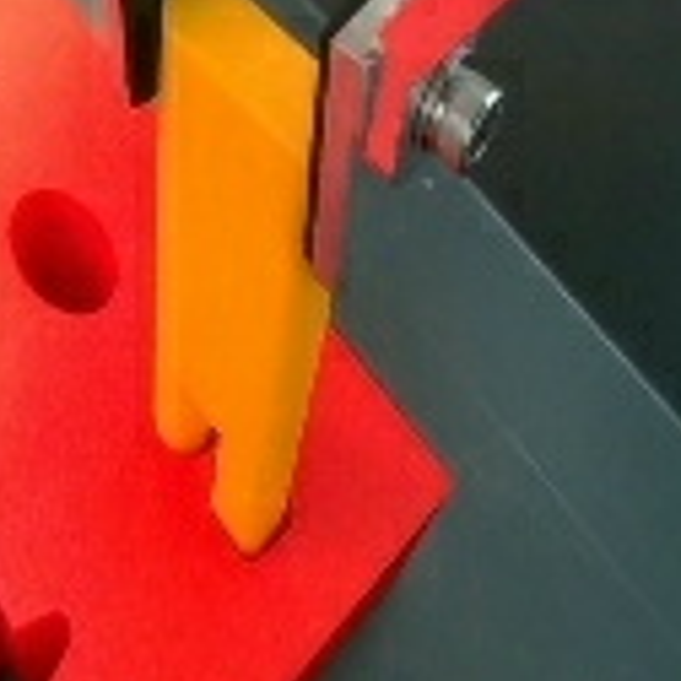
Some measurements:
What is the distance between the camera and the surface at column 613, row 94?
Approximately 30.9 centimetres.

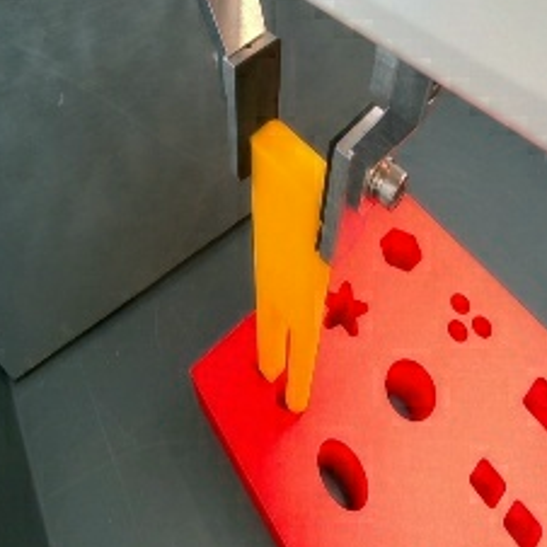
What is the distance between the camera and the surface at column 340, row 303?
Approximately 31.6 centimetres.

